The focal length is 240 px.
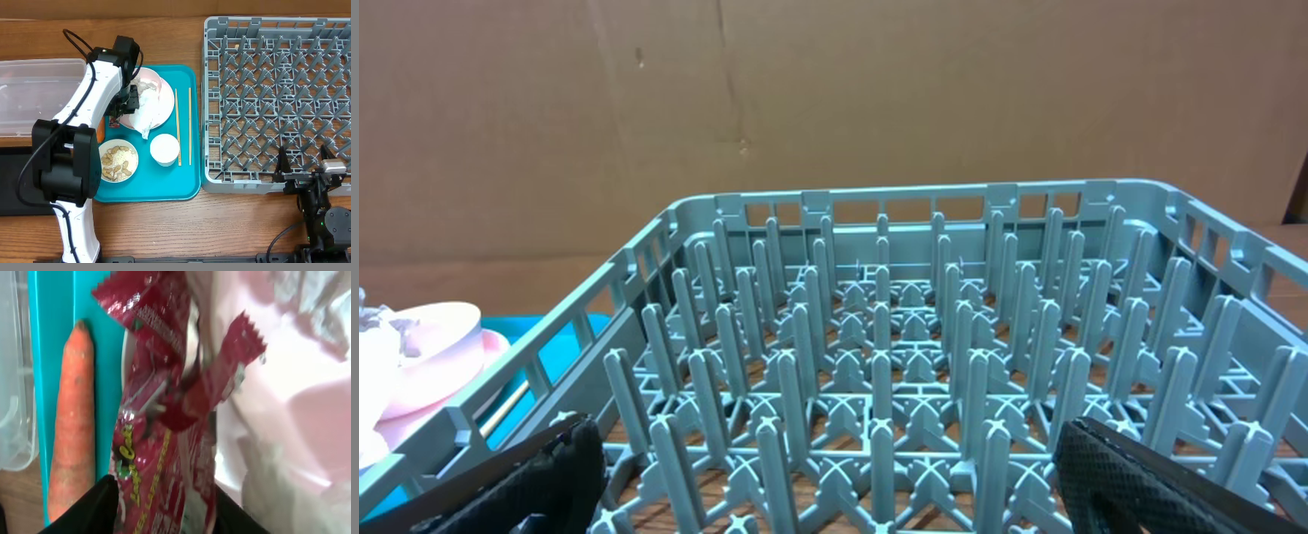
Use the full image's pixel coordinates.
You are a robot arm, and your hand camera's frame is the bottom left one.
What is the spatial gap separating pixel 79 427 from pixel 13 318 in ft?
0.234

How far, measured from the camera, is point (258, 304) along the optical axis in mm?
108

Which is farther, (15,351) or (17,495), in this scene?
(17,495)

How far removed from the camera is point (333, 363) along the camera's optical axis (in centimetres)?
11.1

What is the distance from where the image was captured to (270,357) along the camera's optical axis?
0.116 meters

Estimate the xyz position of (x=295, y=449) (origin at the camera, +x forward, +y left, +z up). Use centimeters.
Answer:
(13.2, -6.4, -2.5)

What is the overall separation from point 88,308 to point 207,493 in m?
0.105

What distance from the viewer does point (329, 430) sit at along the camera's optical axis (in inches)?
4.90

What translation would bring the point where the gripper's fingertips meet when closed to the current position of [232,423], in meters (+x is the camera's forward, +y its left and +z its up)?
(0.036, -0.039, 0.023)

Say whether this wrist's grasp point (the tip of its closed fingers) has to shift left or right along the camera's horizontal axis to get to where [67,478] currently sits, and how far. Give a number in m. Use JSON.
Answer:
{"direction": "left", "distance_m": 0.054}

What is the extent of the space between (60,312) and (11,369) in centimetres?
5.0

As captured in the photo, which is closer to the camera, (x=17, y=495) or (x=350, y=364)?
(x=350, y=364)

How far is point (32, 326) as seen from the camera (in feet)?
0.383

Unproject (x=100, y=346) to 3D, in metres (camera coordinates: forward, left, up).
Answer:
(0.127, 0.041, 0.031)

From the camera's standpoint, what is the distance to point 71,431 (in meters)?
0.127

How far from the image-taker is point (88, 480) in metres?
0.141

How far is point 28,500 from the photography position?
18.4 cm

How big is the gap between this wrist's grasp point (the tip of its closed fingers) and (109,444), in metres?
0.066

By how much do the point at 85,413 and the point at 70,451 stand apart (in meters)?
0.024

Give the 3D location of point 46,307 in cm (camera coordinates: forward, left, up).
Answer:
(11.4, 6.5, 4.8)

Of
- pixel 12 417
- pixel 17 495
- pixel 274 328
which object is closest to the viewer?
pixel 274 328

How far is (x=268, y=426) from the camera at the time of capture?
12.9 centimetres

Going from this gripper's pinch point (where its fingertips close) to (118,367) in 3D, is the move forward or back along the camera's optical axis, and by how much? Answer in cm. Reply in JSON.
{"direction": "forward", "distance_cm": 3.6}

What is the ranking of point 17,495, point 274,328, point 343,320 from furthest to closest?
1. point 17,495
2. point 274,328
3. point 343,320

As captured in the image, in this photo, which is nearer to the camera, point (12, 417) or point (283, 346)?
point (283, 346)
